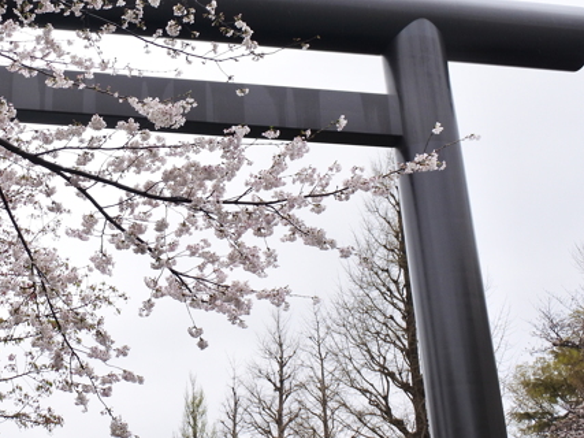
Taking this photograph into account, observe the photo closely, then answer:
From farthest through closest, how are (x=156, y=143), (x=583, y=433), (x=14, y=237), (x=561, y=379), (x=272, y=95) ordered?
(x=561, y=379) → (x=583, y=433) → (x=272, y=95) → (x=14, y=237) → (x=156, y=143)

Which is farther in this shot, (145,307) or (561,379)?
(561,379)

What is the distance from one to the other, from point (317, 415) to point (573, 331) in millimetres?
6960

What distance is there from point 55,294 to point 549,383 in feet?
65.4

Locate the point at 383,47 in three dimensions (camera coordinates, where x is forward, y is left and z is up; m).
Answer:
(7.59, -0.73, 1.41)

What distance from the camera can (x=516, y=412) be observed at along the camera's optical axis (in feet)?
73.3

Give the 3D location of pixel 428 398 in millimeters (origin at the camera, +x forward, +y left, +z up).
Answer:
(7110, -981, -1328)

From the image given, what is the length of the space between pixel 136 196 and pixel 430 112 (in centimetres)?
485

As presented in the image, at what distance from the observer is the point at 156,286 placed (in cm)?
327

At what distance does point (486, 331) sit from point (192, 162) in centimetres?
432

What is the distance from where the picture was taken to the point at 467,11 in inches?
304

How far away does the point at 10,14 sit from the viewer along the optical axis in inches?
227

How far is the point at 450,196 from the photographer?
7.30 meters

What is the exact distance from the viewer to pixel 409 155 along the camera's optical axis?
7424 mm

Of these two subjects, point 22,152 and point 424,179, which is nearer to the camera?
point 22,152

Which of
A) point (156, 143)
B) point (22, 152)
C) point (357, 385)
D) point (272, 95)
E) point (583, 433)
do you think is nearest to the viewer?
point (22, 152)

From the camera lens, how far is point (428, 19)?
298 inches

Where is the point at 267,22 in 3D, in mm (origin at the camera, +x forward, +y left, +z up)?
(6900, 193, 1499)

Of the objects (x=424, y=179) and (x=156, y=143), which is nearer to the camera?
(x=156, y=143)

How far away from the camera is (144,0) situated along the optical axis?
6.05m

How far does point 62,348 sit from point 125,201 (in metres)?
0.94

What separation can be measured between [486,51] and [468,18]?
13.4 inches

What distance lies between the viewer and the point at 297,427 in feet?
44.4
